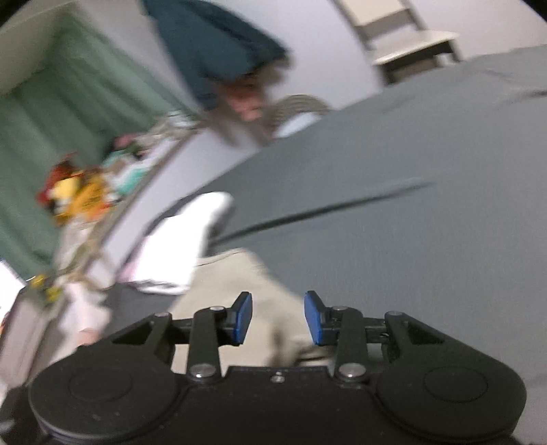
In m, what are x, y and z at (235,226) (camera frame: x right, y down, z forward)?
(-0.070, -0.018, 0.410)

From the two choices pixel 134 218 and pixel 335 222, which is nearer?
pixel 335 222

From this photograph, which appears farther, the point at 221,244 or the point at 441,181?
the point at 221,244

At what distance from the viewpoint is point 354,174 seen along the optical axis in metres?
0.302

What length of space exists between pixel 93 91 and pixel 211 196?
150.7 cm

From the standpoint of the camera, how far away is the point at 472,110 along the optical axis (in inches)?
8.87

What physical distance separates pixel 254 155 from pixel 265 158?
0.257 feet

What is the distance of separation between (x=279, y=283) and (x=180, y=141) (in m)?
1.178

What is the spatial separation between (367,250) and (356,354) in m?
0.172

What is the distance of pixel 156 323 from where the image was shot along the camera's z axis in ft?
0.280

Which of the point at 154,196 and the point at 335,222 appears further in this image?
the point at 154,196

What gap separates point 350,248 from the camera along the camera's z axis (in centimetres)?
23.6

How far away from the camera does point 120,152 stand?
0.979 meters

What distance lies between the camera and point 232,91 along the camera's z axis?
1225 mm

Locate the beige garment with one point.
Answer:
(239, 274)

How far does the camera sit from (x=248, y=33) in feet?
3.448

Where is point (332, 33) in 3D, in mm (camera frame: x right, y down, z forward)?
(304, -1172, 1090)

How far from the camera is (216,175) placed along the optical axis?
4.509 ft
